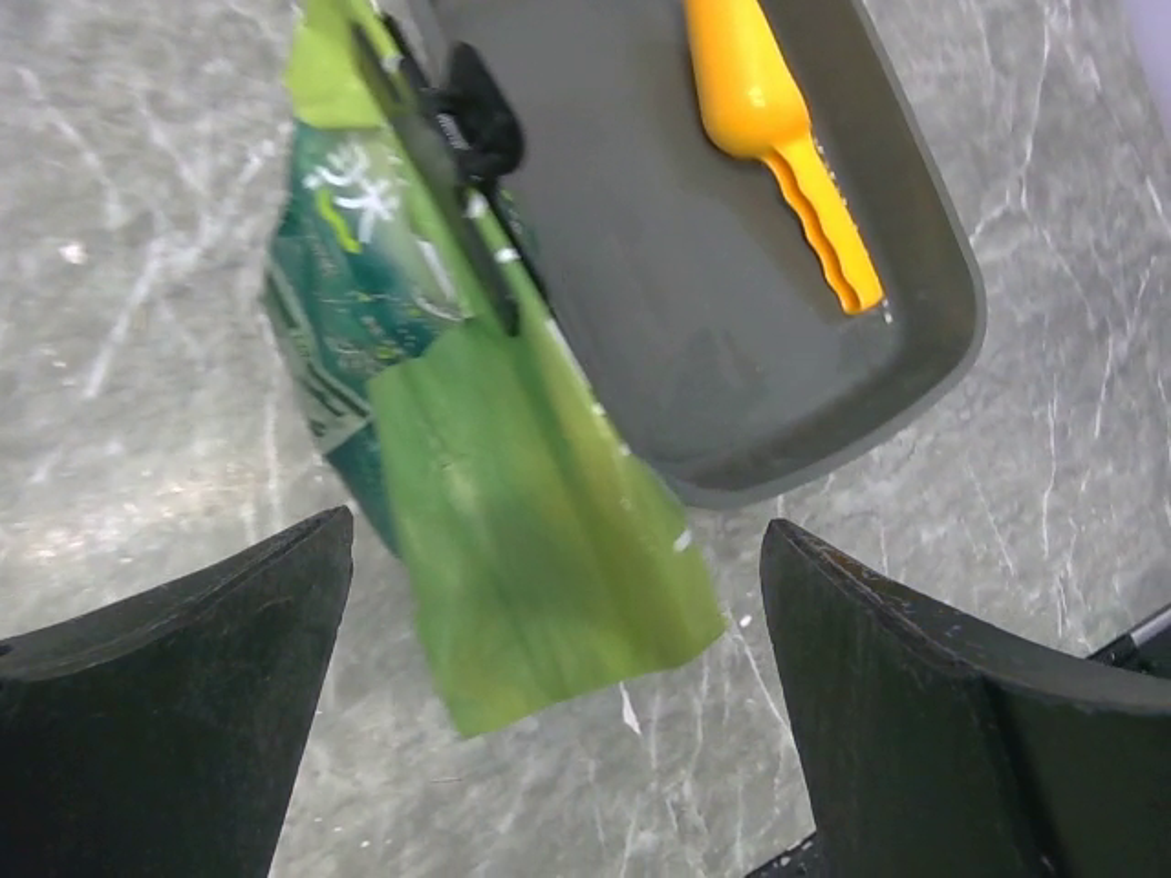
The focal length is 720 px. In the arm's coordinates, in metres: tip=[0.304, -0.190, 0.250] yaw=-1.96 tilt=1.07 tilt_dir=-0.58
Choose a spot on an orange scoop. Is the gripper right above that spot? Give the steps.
Orange scoop: pixel (754, 110)
Going straight down, the gripper lands at: (475, 536)
Gap right in the picture ~ 0.164 m
Gap up in the picture ~ 0.242 m
Picture right, in the arm's axes = (cos(yaw), sin(yaw)) = (cos(-1.96), sin(-1.96)) = (-0.379, -0.925)
Picture up, in the arm's axes = (-sin(yaw), cos(yaw)) = (0.925, -0.379)
Move = gap right * picture right + gap up * picture up = 0.164 * (-0.379, -0.925) + 0.242 * (0.925, -0.379) = (0.162, -0.243) m
Target = tip + move = (0.304, -0.190) + (0.162, -0.243) = (0.466, -0.433) m
Length of the move = sqrt(0.162**2 + (-0.243)**2) = 0.292 m
Lined up (within 0.02 m)? 0.292 >= 0.02, so no
